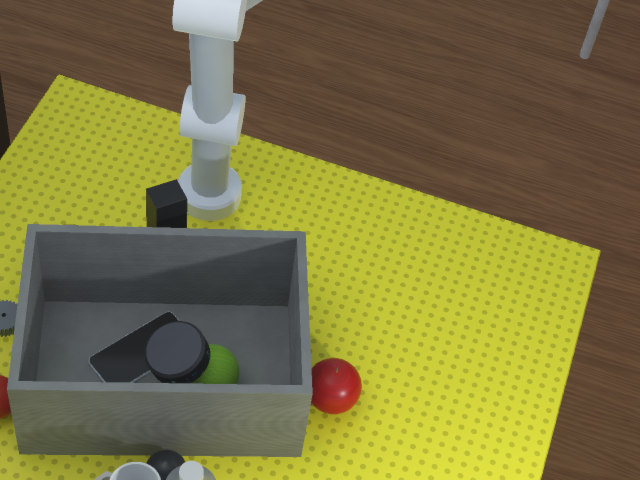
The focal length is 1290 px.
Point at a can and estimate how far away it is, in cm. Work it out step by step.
Location: (177, 353)
Endpoints: (155, 331), (199, 375)
Size in pixels = √((199 - 155)² + (375 - 331)²) = 62 px
Physical size ≈ 8.9 cm
Distance = focal length · physical size / size in pixels = 1290 · 8.9 / 62 = 185.2 cm
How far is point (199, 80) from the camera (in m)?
1.75
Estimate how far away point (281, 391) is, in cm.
162.7
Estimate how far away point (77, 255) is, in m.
1.79
